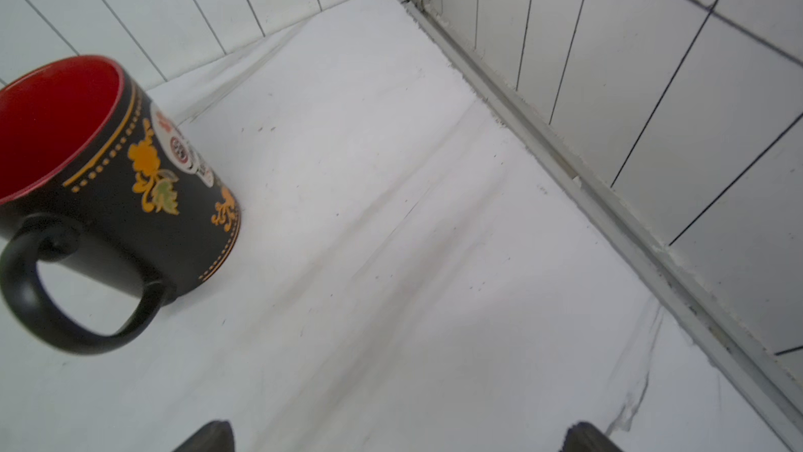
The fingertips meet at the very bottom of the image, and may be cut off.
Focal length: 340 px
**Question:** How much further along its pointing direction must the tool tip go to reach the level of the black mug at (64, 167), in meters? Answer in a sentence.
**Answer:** Only counting the approach direction, the black mug at (64, 167) is forward of the fingertip plane by 0.089 meters.

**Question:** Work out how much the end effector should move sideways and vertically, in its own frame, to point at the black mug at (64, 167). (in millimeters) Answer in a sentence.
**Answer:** The alignment correction needed for the black mug at (64, 167) in the gripper frame is 153 millimeters to the left and 48 millimeters up.

